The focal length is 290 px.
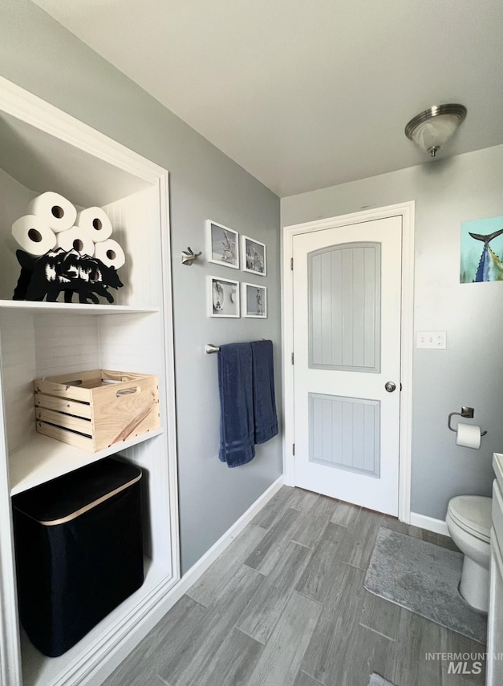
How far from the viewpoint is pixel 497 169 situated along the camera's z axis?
5.19 feet

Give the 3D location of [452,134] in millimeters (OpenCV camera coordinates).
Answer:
(998, -1035, 1422)

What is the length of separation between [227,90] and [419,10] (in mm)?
701

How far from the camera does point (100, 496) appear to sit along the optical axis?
1116 mm

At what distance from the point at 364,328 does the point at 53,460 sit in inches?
72.2

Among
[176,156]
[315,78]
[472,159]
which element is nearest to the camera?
[315,78]

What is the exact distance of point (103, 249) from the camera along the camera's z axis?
45.9 inches

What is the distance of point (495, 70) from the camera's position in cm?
111

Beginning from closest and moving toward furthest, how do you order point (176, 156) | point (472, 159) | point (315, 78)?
1. point (315, 78)
2. point (176, 156)
3. point (472, 159)

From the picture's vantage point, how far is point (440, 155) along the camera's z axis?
1.67 meters

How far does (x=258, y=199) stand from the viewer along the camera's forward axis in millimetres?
1977

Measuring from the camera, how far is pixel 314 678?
108cm

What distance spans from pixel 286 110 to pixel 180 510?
1960 millimetres

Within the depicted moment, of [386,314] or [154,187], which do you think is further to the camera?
[386,314]

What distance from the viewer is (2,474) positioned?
0.80m

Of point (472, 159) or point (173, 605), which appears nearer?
point (173, 605)

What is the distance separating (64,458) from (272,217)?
1.93 meters

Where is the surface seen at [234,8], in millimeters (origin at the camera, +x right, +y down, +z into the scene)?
(-52, -1047, 900)

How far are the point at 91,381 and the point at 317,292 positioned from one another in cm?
157

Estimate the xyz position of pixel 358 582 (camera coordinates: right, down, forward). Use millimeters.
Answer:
(553, 1241, 1482)

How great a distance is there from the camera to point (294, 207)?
86.1 inches

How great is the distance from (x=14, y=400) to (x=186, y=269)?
90 centimetres

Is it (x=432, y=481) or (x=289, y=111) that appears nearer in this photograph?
(x=289, y=111)
